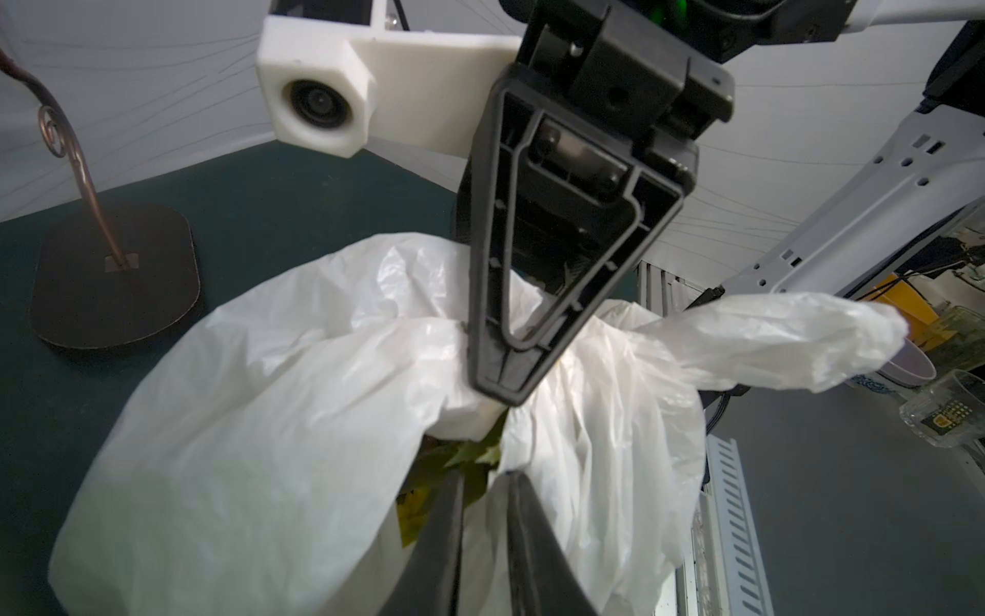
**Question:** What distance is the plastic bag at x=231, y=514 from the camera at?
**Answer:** 75 millimeters.

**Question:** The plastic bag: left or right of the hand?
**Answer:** From what I can see, left.

